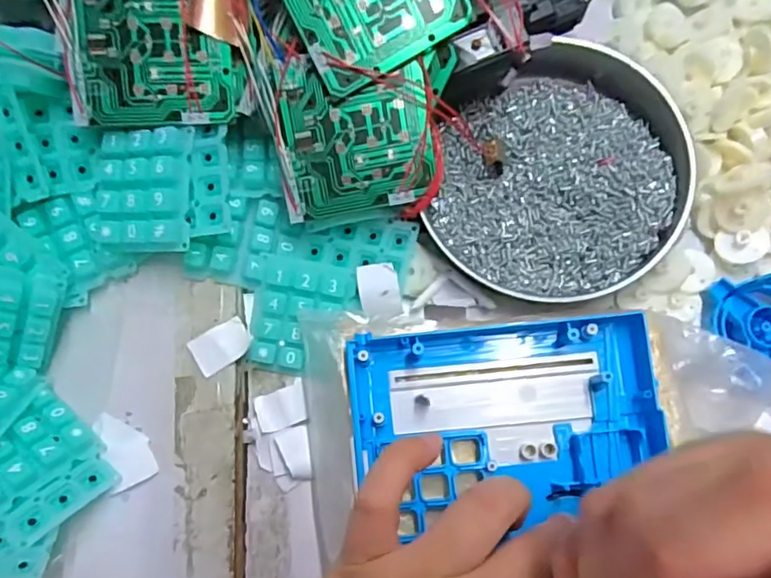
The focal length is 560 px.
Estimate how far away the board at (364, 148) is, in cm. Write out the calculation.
Endpoints: (305, 56), (306, 222)
True span ≈ 7.9 cm
Span in pixels = √((306 − 305)² + (222 − 56)²) = 166 px
Distance = focal length × true span ÷ span in pixels = 560 × 7.9 ÷ 166 = 26.7 cm
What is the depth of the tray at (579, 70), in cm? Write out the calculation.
Endpoints: (423, 213), (691, 211)
True span ≈ 14.0 cm
Span in pixels = √((691 − 423)² + (213 − 211)²) = 268 px
Distance = focal length × true span ÷ span in pixels = 560 × 14.0 ÷ 268 = 29.3 cm
